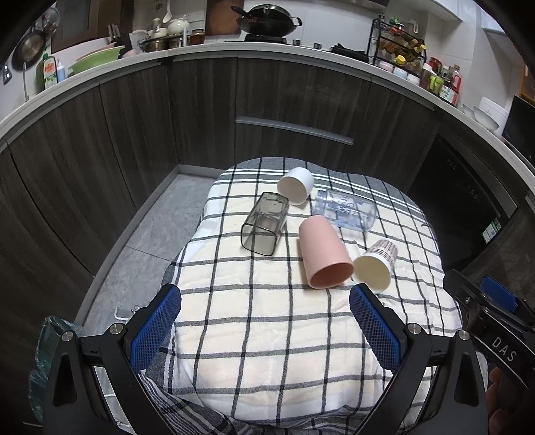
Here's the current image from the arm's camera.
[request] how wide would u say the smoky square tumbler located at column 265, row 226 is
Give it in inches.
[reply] 2.2 in.
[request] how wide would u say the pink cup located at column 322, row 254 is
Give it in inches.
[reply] 2.7 in.
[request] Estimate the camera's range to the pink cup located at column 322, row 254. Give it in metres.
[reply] 0.285 m.
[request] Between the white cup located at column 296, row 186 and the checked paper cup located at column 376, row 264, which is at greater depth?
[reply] The white cup.
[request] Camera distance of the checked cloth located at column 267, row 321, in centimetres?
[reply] 27.2 cm.
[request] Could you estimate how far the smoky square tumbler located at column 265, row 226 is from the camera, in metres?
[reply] 0.307 m.
